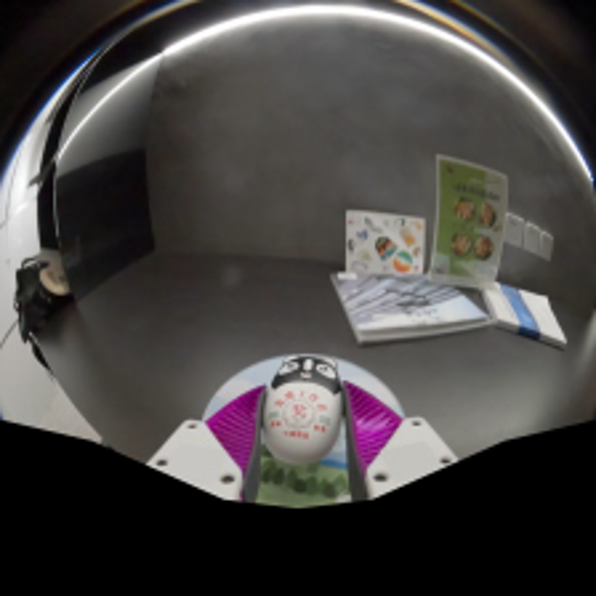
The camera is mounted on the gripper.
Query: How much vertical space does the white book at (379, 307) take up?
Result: 0.022 m
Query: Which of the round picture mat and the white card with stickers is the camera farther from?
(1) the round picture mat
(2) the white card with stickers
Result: 2
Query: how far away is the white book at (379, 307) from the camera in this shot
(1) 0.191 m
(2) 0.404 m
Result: 2
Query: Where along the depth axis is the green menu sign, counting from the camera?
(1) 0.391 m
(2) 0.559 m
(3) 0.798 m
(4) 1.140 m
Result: 1
